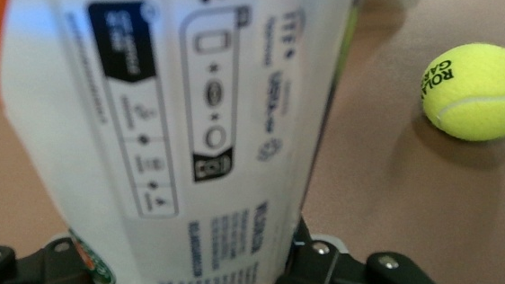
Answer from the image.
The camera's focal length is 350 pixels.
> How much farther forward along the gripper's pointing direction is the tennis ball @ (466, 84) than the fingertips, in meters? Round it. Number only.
0.07
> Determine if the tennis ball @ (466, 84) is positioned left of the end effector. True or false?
false
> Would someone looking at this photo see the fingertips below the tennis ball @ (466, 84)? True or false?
true
